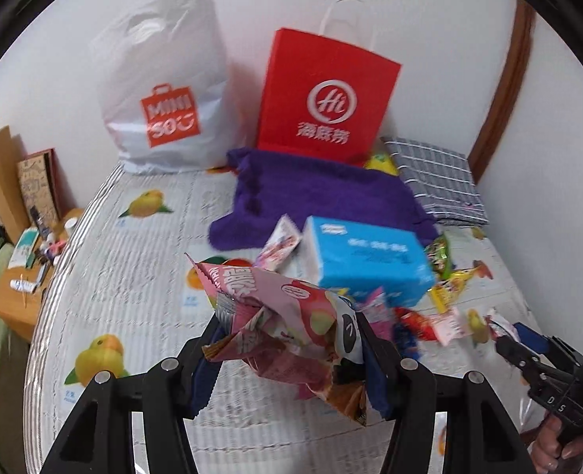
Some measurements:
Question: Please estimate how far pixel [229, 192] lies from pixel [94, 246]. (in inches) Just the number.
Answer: 8.6

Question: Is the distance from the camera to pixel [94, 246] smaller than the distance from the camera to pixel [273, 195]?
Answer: Yes.

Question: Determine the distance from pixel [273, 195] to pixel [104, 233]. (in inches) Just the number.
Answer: 10.4

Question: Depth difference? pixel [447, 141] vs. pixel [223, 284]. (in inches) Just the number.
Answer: 19.1

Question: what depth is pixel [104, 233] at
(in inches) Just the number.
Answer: 10.2

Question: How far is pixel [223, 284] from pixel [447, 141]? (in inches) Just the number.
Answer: 29.9

